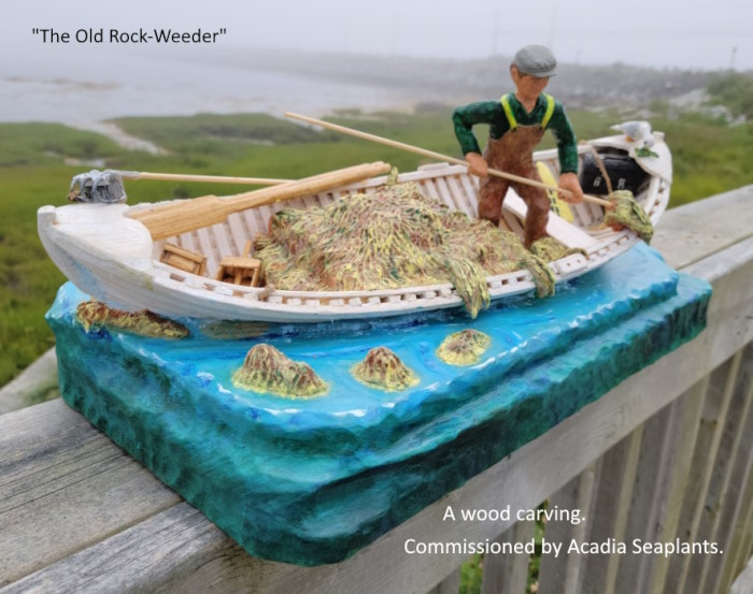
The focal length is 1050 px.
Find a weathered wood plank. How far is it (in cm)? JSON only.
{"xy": [679, 475], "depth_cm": 116.8}
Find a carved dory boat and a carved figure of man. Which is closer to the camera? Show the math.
Carved dory boat: at (175, 291), depth: about 74.8 cm
Carved figure of man: at (520, 140), depth: about 92.0 cm
Comparison: 74.8 < 92.0
Closer to the camera: carved dory boat
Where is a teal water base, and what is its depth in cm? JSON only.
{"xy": [354, 423], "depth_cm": 70.9}
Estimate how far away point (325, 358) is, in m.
0.773
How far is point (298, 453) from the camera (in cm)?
70.4
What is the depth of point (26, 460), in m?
0.766
